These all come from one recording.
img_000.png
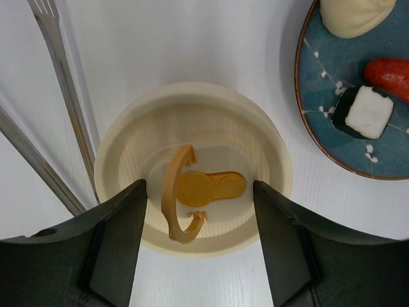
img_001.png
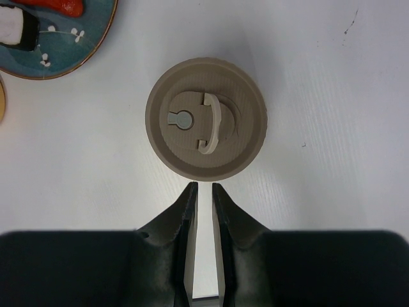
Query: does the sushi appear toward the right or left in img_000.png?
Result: Right.
